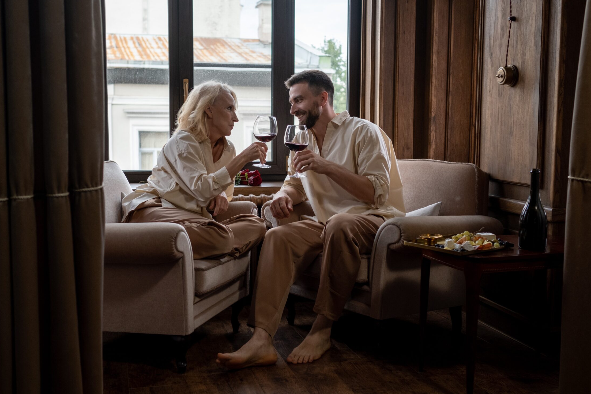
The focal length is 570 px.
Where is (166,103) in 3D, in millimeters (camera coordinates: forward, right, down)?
(3646, -825, -595)

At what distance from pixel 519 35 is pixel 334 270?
4.47 feet

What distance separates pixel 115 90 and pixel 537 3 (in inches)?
97.6

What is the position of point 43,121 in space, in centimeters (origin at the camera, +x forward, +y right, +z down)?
(129, -57, -17)

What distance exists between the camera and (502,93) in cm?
273

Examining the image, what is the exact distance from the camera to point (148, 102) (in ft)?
11.9

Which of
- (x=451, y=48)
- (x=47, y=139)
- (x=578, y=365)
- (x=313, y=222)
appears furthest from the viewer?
(x=451, y=48)

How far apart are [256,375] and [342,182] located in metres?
0.93

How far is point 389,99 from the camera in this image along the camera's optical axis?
3.49 metres

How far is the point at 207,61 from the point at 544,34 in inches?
82.2

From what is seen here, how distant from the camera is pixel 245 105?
12.3 ft

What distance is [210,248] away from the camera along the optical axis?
2.38 m

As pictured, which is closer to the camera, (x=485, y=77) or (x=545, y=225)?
(x=545, y=225)

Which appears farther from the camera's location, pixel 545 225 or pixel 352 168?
pixel 352 168

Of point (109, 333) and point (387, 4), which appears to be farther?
point (387, 4)

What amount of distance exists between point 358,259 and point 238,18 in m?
2.05

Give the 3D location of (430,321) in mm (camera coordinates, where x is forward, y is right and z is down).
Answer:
(2897, 692, 637)

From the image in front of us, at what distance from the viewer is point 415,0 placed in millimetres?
3369

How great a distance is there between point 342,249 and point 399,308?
0.36 metres

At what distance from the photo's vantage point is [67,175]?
1.31 m

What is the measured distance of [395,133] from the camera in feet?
11.3

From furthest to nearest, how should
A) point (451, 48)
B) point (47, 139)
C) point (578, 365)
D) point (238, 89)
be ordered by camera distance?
point (238, 89) > point (451, 48) > point (578, 365) > point (47, 139)

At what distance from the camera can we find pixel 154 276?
7.17ft
